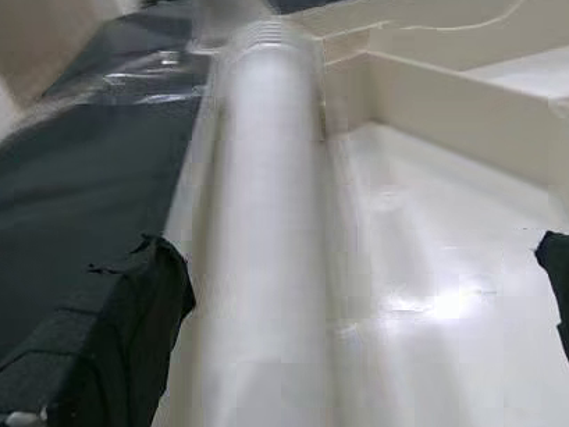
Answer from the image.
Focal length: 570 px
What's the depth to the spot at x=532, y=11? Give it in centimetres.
roughly 27.7 centimetres
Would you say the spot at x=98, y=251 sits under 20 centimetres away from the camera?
nope
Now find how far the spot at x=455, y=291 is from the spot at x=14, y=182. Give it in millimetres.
roughly 263 millimetres
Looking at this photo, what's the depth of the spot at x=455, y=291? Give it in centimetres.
roughly 17.3 centimetres
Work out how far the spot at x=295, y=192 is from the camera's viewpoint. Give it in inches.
roughly 7.2 inches
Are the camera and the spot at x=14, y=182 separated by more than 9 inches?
yep
